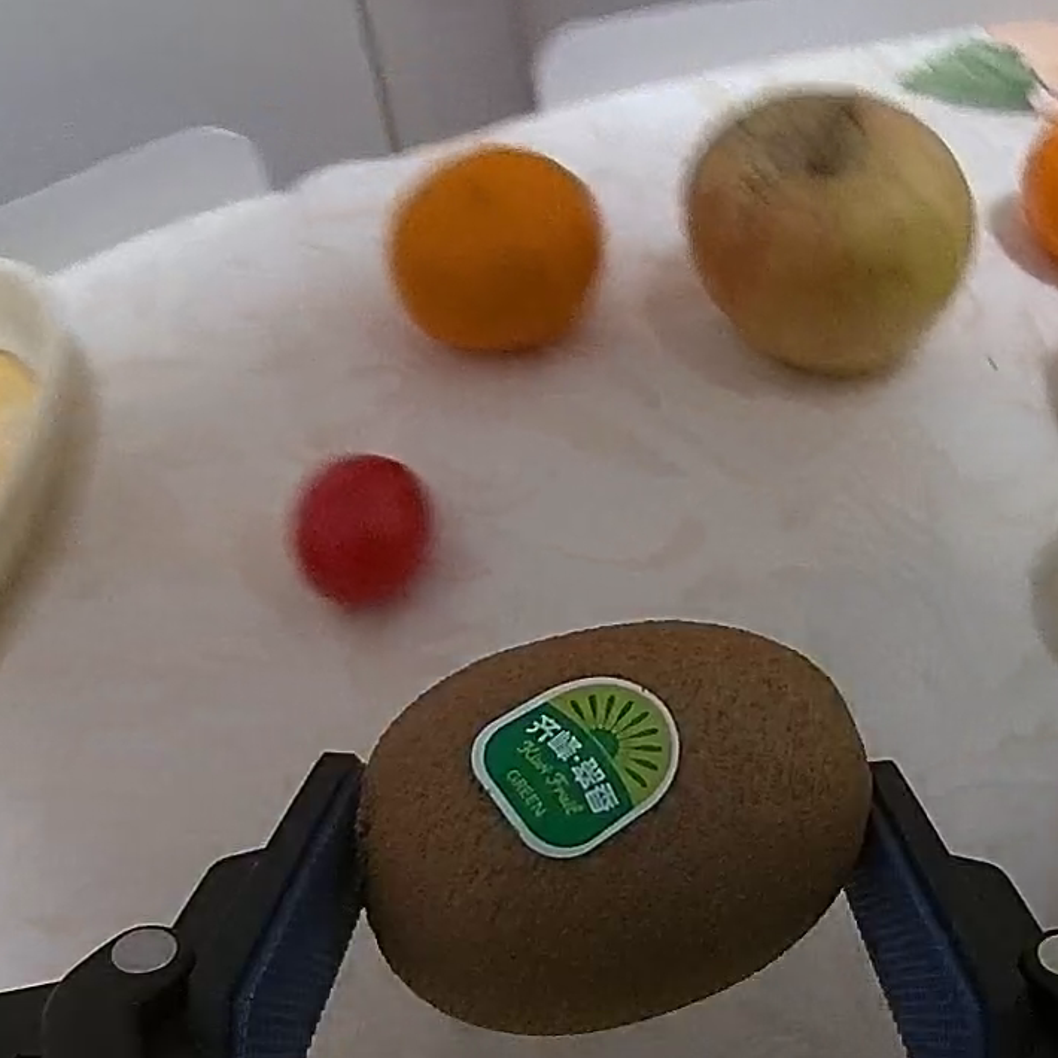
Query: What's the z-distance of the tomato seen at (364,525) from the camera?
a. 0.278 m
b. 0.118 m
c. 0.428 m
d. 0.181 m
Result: d
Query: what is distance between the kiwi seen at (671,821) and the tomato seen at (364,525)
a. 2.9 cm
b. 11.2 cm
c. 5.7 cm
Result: b
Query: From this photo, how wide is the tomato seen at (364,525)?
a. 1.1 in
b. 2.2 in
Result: a
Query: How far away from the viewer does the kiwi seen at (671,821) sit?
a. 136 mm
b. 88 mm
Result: b
